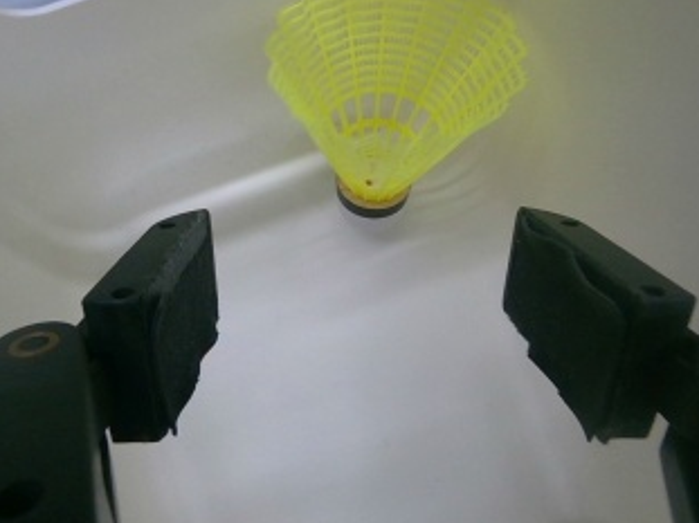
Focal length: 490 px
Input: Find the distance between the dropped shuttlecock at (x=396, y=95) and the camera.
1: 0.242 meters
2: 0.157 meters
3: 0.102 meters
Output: 2
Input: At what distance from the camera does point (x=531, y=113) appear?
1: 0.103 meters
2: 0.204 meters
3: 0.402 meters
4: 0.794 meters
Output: 2
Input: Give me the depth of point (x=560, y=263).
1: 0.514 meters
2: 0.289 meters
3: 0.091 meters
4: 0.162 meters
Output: 3
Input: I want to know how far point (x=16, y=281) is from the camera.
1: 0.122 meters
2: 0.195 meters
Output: 2
